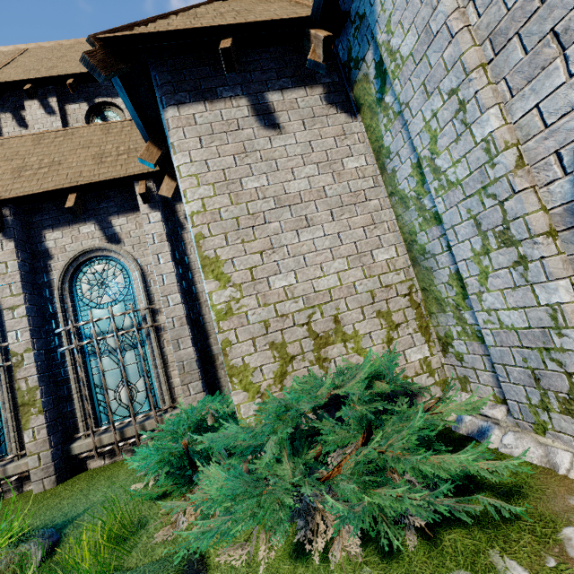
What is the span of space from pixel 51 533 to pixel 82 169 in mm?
7015

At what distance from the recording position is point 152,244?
21.0ft

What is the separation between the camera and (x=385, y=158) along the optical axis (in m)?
4.24

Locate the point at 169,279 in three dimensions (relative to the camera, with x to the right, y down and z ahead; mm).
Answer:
(-2605, -168, 6340)

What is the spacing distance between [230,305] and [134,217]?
15.0 feet

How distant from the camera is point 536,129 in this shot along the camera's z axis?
218 centimetres

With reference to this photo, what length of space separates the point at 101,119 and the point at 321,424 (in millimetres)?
12775

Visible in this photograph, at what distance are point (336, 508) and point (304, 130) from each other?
183 inches

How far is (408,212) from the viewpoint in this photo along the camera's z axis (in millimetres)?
4043

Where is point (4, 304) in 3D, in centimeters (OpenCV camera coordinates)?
(-576, 36, 584)

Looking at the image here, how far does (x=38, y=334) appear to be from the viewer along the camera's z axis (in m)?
6.00

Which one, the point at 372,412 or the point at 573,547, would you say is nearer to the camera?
the point at 573,547

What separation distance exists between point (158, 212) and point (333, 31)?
15.6 feet

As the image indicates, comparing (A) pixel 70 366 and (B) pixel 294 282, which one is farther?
(A) pixel 70 366

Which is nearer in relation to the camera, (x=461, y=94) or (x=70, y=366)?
(x=461, y=94)

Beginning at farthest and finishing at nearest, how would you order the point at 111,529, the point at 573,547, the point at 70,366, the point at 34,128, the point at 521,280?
the point at 34,128
the point at 70,366
the point at 111,529
the point at 521,280
the point at 573,547

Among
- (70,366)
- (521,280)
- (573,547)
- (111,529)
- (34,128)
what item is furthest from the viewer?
(34,128)

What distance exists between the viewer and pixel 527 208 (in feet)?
7.50

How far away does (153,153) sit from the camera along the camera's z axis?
17.5 ft

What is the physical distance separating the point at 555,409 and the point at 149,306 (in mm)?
6777

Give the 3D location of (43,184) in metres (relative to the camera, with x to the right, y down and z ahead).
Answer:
(-5.46, -2.30, 6.43)

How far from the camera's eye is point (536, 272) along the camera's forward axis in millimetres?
2340

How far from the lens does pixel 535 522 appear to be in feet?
6.71
